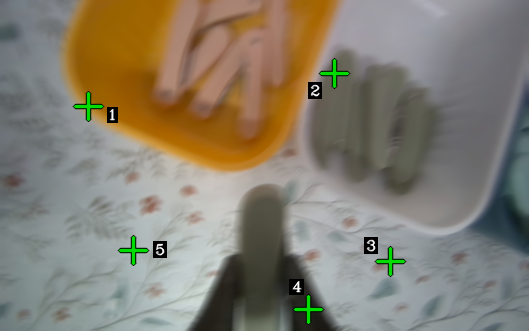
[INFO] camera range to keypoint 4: 6 centimeters.
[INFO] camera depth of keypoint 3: 21 centimeters.
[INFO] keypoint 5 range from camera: 19 centimeters.
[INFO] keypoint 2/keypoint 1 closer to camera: Keypoint 1.
